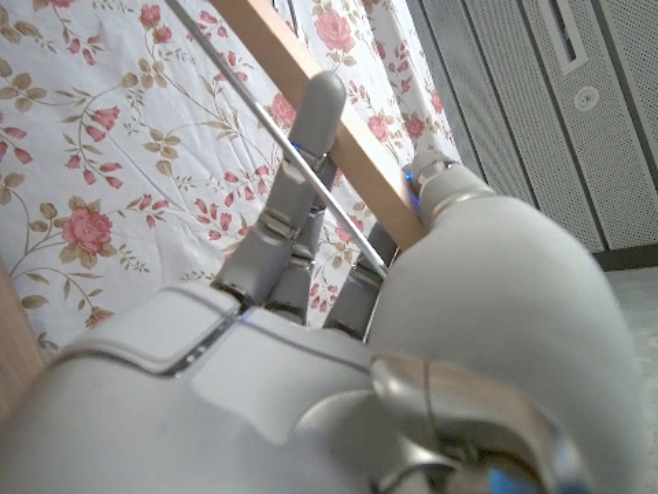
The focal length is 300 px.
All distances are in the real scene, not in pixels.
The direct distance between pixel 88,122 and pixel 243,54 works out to 27.1 centimeters.
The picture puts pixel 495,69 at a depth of 127.8 centimeters.
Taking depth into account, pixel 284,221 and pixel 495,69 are 154.0 centimeters apart.
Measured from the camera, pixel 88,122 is 48.4 centimeters away.
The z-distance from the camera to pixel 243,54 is 58.1 centimeters.
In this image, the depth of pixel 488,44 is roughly 127.2 centimeters.
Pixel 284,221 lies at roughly 11.4 centimeters from the camera.
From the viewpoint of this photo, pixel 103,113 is 49.3 centimeters away.
